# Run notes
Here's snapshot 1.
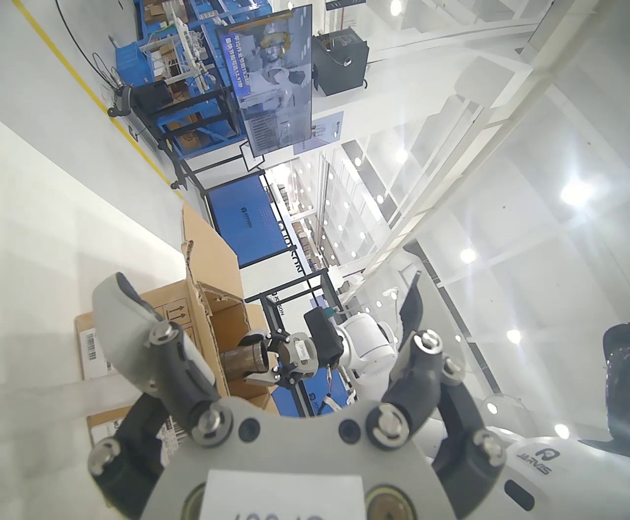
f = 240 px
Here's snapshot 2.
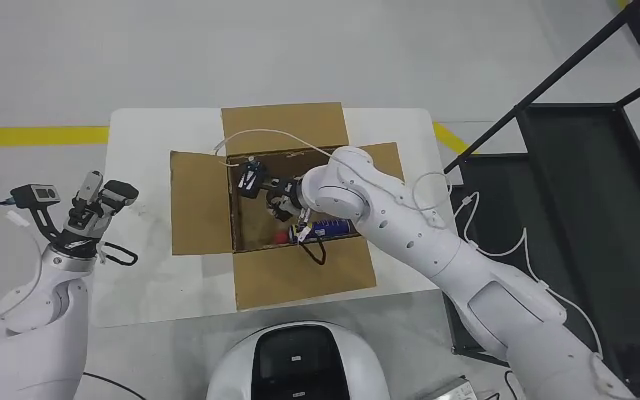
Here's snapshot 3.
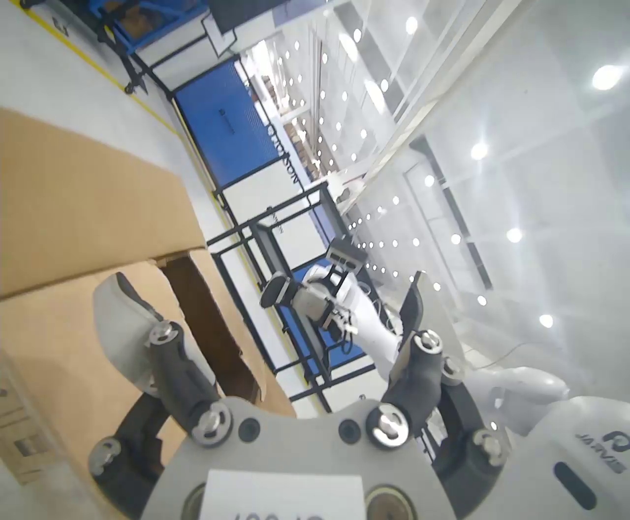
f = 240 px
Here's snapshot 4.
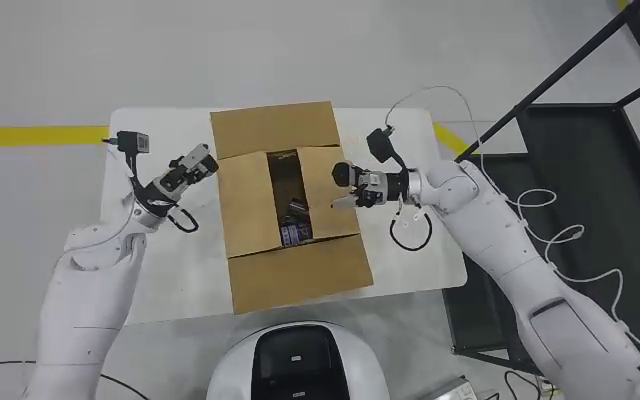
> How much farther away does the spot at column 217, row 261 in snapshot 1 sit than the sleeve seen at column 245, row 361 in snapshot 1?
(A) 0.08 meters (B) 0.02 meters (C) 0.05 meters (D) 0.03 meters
(A) 0.08 meters
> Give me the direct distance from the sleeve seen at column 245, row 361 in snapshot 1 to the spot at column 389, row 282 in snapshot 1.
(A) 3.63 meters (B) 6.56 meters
(B) 6.56 meters
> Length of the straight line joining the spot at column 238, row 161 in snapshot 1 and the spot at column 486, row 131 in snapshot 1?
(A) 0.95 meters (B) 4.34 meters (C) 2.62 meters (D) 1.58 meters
(B) 4.34 meters
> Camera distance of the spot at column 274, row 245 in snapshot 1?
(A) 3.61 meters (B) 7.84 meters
(A) 3.61 meters
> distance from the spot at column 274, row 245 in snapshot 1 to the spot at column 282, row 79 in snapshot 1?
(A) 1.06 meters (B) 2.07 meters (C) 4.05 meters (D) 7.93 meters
(B) 2.07 meters
